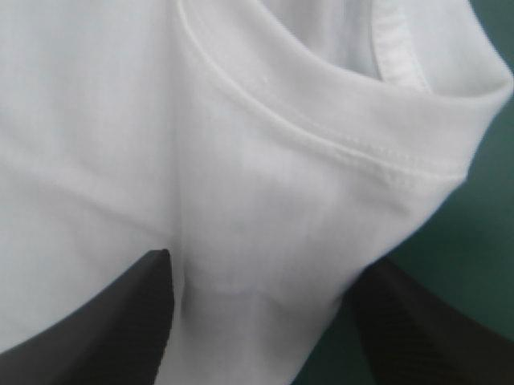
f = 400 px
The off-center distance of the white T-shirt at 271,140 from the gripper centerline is 0.003 m right.
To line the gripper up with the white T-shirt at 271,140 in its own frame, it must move 0.042 m up.
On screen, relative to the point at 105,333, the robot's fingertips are higher.
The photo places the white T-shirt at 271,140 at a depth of 0.113 m.
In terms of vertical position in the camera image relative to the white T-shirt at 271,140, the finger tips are further down.
